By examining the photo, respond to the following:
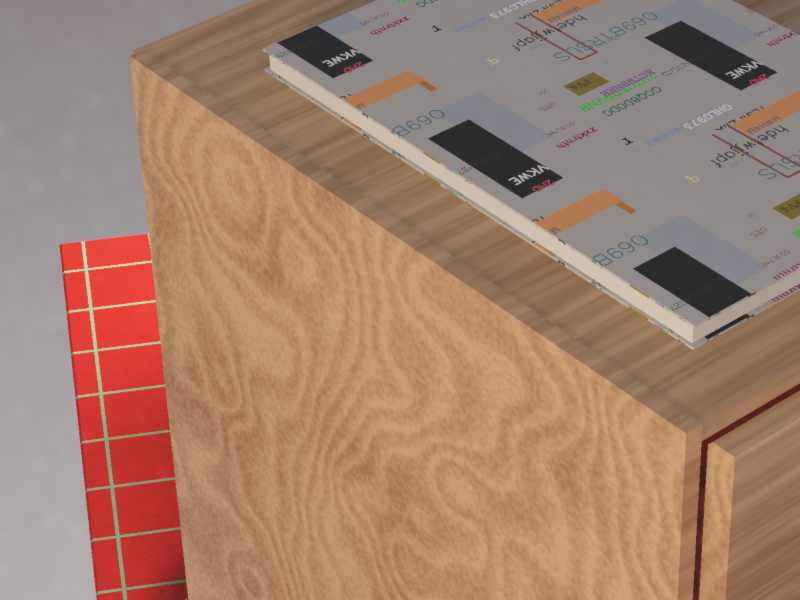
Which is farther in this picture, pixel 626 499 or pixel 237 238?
pixel 237 238

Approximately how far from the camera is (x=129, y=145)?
3823 mm

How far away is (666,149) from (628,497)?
144mm

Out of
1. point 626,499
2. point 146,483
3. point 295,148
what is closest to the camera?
point 626,499

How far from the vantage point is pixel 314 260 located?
94.1 cm

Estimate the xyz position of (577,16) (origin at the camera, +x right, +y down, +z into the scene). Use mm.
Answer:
(71, -113, 989)

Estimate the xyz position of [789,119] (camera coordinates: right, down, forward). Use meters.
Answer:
(0.145, -0.067, 0.923)

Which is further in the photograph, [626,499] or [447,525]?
[447,525]

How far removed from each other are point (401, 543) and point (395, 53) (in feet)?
0.633

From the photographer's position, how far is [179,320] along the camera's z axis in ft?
3.463

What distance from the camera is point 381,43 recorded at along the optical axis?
0.977 meters

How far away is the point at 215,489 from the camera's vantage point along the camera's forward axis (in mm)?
1096

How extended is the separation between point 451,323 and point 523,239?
4.0cm

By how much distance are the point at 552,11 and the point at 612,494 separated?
237 mm

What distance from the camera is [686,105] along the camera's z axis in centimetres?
93.3

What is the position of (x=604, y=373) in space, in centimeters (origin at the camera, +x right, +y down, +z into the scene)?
(6.8, 2.4, 81.9)

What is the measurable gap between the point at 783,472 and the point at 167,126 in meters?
0.307

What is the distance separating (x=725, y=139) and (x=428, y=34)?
0.136m

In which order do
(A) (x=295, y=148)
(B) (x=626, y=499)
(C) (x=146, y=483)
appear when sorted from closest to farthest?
(B) (x=626, y=499) < (A) (x=295, y=148) < (C) (x=146, y=483)

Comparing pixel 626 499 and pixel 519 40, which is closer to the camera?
pixel 626 499

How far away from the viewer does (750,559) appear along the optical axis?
0.832 m

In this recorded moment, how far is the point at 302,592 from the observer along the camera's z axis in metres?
1.067

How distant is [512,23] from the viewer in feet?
3.236
